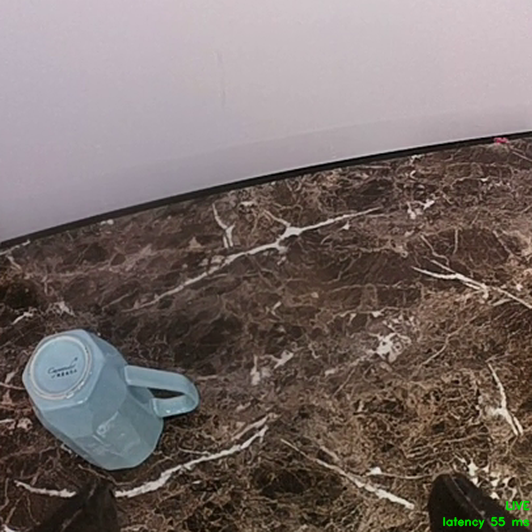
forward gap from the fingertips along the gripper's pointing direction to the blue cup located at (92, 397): 14.2 cm
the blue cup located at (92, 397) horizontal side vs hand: left
